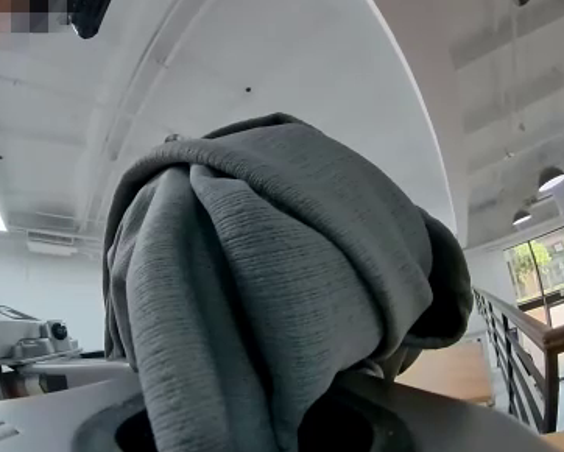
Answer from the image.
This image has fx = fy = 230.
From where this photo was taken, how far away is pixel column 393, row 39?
32.2 inches.
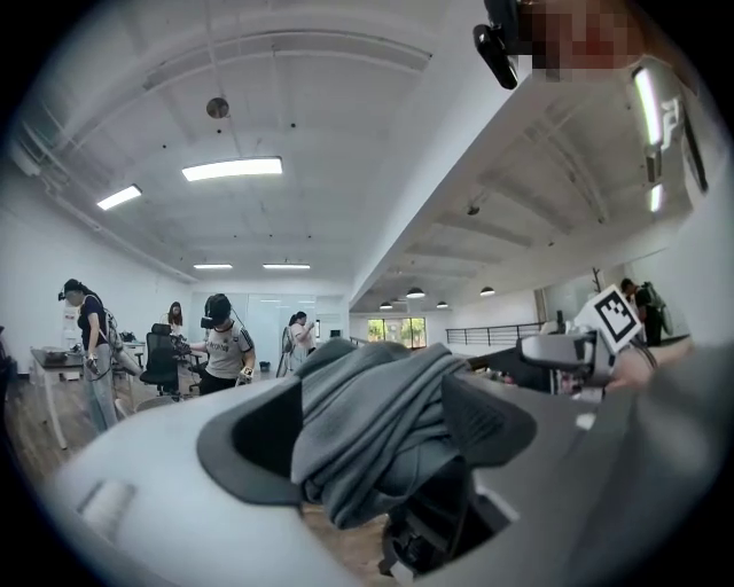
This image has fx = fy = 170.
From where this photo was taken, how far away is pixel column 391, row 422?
4.1 inches.
